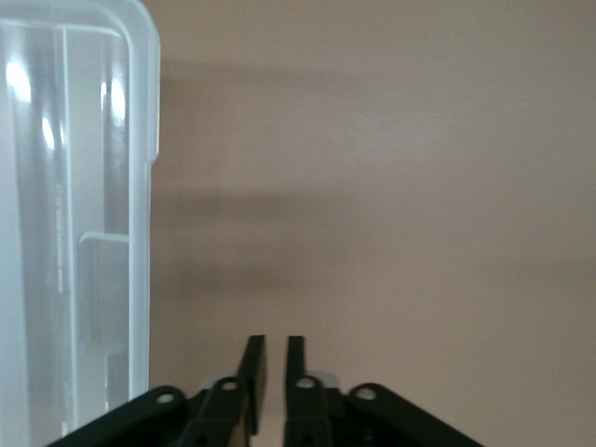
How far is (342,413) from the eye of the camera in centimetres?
10.9

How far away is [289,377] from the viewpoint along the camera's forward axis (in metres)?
0.124

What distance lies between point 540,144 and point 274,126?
28.6 centimetres

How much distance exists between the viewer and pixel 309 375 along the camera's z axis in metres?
0.130

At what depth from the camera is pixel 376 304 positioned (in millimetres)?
419

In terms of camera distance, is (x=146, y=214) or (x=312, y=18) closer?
(x=146, y=214)

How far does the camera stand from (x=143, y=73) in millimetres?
234

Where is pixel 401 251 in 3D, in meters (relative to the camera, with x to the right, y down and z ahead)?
(0.115, 0.031, 0.408)

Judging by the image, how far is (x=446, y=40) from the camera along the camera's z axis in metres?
0.369

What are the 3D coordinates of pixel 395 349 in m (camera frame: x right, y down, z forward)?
(0.113, 0.148, 0.427)

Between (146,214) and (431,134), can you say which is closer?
(146,214)

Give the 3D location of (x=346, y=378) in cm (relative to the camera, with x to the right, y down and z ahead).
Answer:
(5.6, 18.7, 43.6)

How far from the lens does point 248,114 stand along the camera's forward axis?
1.283 feet

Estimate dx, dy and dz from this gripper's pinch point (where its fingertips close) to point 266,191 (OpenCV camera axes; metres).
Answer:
(-0.027, -0.097, 0.240)

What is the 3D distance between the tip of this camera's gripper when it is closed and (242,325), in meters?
0.280

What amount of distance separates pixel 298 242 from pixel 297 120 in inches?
5.31

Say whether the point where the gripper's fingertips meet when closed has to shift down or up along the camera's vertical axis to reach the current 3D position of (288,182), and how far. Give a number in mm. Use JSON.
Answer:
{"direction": "up", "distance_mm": 106}

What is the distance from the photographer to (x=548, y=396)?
42.8 cm

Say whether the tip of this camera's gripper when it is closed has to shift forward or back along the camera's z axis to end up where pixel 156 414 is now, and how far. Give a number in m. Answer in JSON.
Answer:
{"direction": "back", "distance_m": 0.062}

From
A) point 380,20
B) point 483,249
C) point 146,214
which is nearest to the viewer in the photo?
point 146,214

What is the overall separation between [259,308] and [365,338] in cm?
13.1

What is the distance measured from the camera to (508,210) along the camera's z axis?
39.4cm

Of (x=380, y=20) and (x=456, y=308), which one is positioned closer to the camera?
(x=380, y=20)

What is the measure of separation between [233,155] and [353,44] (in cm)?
17.3

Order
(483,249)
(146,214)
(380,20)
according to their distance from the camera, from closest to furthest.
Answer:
(146,214)
(380,20)
(483,249)

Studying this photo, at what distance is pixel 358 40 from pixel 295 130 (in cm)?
11.3

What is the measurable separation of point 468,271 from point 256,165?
0.268 m
